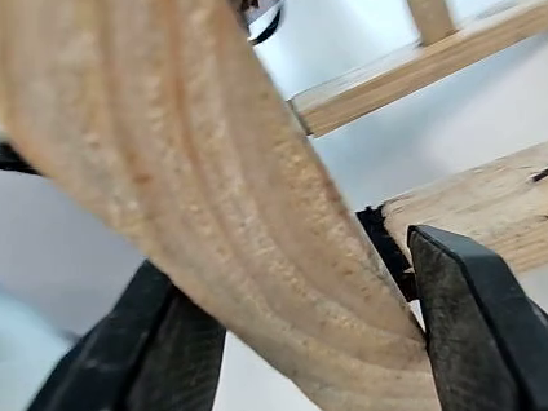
### Please report the distance between the lens and the point at (299,177). Roughly is fine.
6 cm.

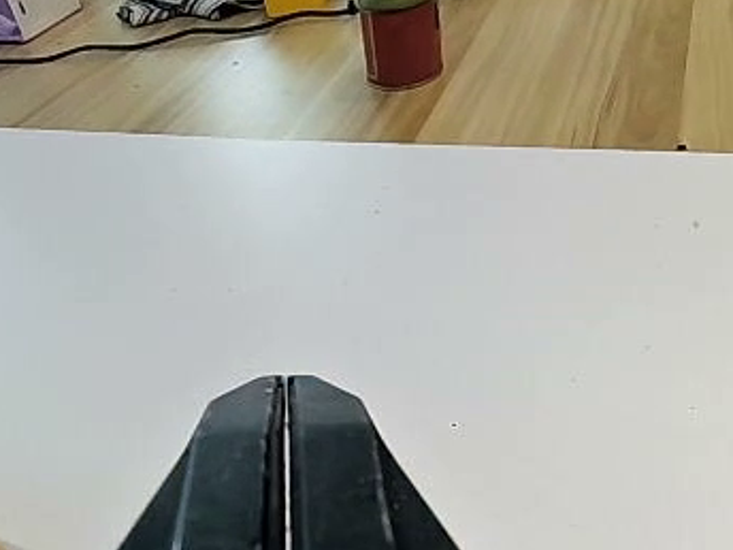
### Please report the distance between the lens and the point at (476,90). Roughly is fine.
45 cm.

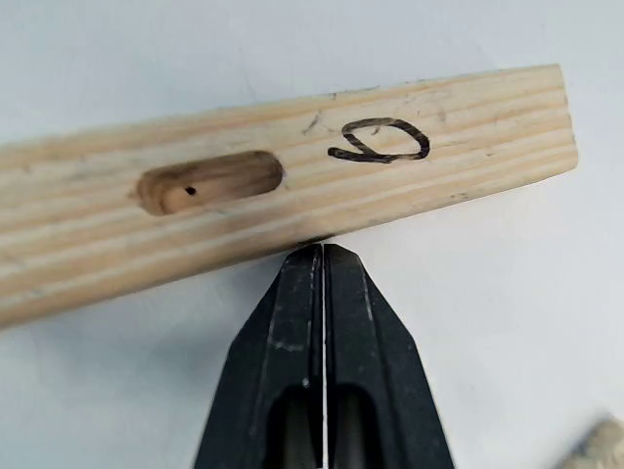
### Please report the distance between the lens and the point at (508,238). Roughly is fine.
11 cm.

